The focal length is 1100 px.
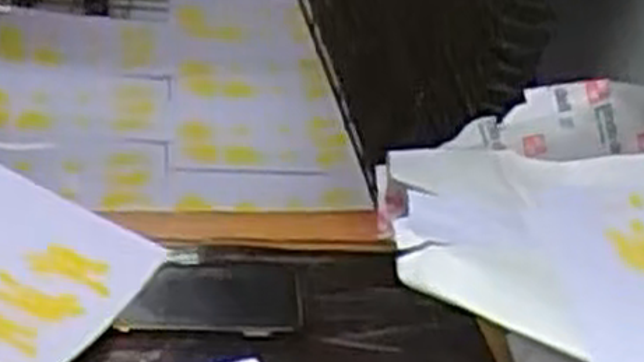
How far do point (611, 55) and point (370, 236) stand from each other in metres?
0.545

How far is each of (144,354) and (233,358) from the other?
7.1cm

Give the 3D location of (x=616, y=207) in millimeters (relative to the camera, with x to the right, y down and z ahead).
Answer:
(225, 20, 840)

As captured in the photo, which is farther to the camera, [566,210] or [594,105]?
[594,105]

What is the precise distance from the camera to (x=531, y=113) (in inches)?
37.91

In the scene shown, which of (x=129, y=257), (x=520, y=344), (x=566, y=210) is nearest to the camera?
(x=520, y=344)

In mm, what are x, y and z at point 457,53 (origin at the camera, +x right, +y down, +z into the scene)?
(171, -160, 1389)

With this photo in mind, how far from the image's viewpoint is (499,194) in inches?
33.02

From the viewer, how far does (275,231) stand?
1.030m

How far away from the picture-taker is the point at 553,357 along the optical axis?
0.709m

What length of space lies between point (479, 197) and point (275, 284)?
8.35 inches

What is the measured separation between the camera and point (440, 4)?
1303mm

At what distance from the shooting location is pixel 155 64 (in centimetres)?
199.9

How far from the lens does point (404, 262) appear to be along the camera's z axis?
2.434 feet

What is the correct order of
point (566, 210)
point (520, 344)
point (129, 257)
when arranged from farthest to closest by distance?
point (129, 257)
point (566, 210)
point (520, 344)

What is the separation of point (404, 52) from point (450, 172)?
0.574 meters

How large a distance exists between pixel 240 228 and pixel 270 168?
2.579 ft

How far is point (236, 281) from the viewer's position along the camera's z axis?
0.938 metres

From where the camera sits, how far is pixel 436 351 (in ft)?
2.935

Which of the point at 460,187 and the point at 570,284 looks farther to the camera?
the point at 460,187

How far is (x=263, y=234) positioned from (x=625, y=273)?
1.201 feet

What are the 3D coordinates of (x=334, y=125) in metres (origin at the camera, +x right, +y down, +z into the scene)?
(0.022, -0.096, 1.893)
